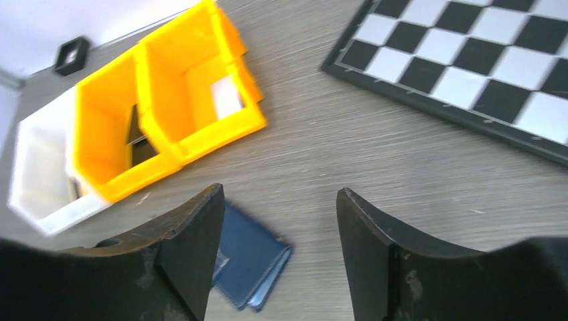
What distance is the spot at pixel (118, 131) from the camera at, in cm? 43.5 centimetres
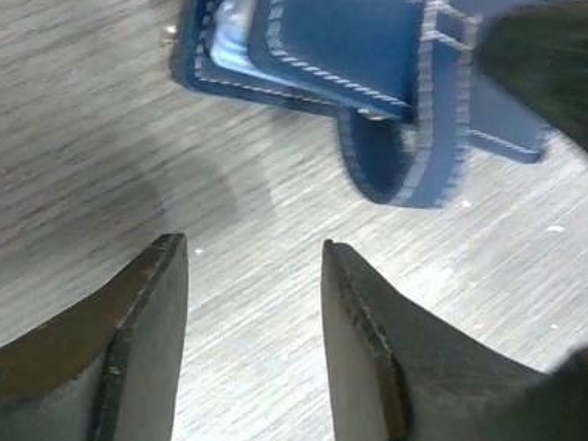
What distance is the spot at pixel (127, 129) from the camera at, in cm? 13.6 centimetres
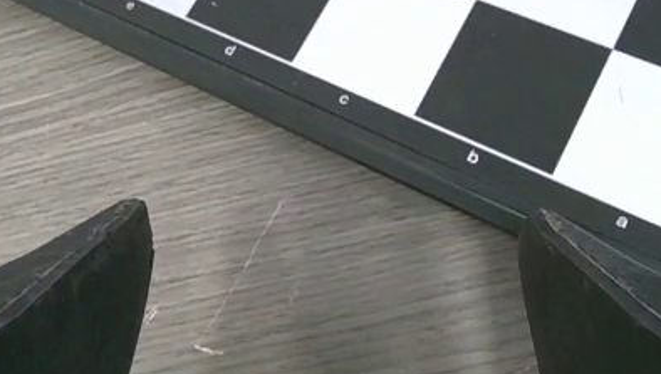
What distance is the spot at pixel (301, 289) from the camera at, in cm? 19.0 centimetres
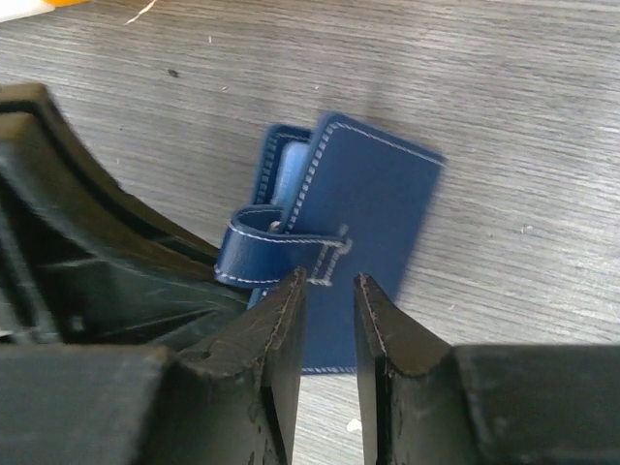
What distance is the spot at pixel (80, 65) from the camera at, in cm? 23.8 centimetres
